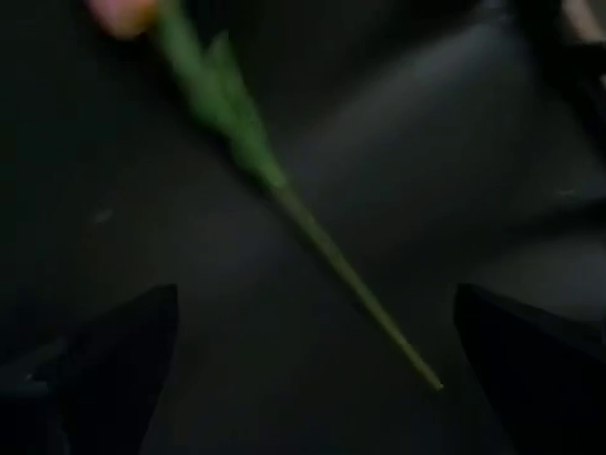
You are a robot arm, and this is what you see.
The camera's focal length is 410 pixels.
- the tulip stem near (253, 164) alignment move from the gripper's centerline: 2.7cm to the left and 1.0cm up
- the tulip stem near (253, 164) z-depth: 23.8cm
